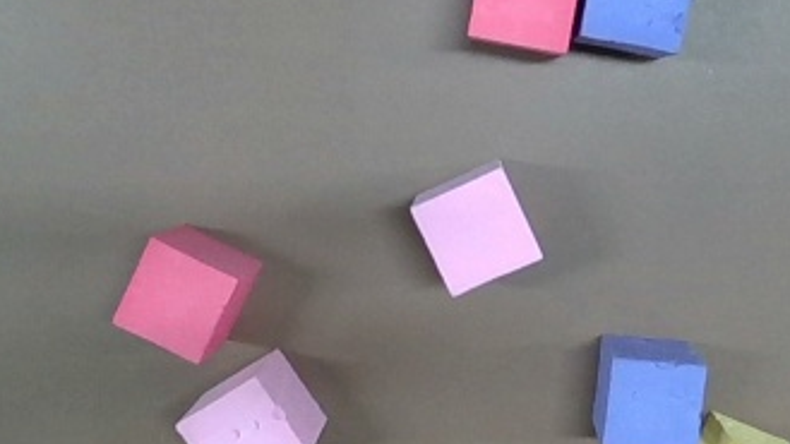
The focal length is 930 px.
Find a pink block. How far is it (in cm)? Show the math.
Pixel: (474, 229)
Opposite edges: (452, 181), (498, 279)
Apparent span = sqrt((498 - 452)^2 + (279 - 181)^2) = 108 px
Real span: about 6.4 cm
Distance = focal length * real span / apparent span = 930 * 6.4 / 108 = 55.1 cm
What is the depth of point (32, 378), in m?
0.633
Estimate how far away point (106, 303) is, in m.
0.624
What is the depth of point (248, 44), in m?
0.599
